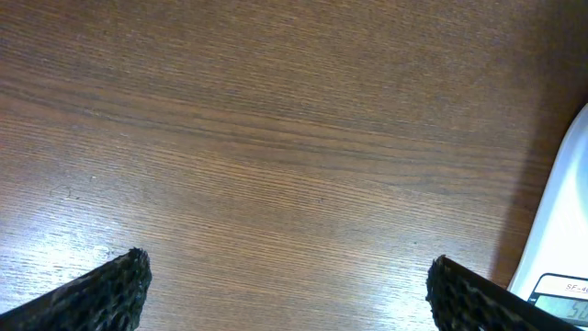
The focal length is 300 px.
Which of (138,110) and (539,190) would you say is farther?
(539,190)

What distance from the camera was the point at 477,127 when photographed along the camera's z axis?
21.2 centimetres

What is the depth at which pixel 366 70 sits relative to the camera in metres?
0.202

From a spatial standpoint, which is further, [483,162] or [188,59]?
[483,162]

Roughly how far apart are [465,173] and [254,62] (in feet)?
0.559

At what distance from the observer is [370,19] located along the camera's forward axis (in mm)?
196

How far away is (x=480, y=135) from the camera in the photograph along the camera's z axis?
8.40 inches

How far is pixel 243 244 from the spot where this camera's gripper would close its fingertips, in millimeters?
132

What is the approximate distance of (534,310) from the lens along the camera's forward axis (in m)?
0.061

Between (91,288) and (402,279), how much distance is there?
0.217 m

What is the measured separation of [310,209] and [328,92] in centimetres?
8.3

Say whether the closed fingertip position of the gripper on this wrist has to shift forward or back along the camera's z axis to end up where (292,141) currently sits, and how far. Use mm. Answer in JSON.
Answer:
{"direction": "forward", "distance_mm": 113}

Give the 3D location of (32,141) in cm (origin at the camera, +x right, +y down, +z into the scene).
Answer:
(-17.7, -1.7, 19.9)

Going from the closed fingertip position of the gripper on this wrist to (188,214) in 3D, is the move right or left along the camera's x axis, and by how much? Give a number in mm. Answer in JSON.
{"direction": "left", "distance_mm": 75}

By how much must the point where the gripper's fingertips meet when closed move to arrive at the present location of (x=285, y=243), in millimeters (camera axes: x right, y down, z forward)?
(-6, 23, 126)

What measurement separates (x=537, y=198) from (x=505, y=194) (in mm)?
26

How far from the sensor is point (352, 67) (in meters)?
0.201

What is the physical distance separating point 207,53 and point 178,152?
6.9 centimetres

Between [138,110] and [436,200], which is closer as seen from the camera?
[138,110]

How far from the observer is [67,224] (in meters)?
0.210

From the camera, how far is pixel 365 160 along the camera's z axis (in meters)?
0.213

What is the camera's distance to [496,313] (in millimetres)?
65

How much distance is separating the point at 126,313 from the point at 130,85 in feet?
0.523

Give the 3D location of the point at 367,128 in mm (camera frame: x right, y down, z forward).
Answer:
(50, -27, 209)

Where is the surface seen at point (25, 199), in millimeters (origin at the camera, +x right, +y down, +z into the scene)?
(-188, 23, 206)
